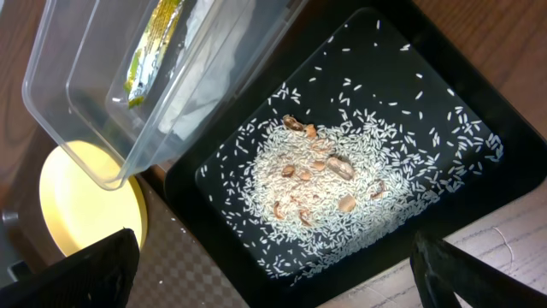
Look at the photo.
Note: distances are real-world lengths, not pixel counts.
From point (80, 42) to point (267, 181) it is 21.4 cm.
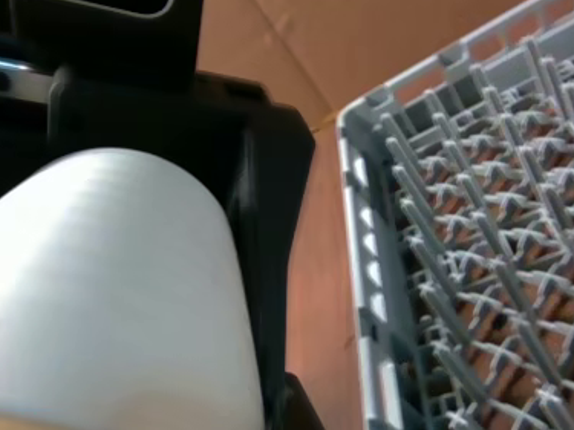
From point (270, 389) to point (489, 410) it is 35.8 cm.
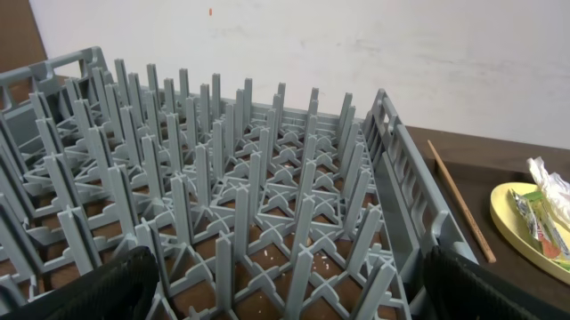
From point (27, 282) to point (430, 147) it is 57.7 cm.
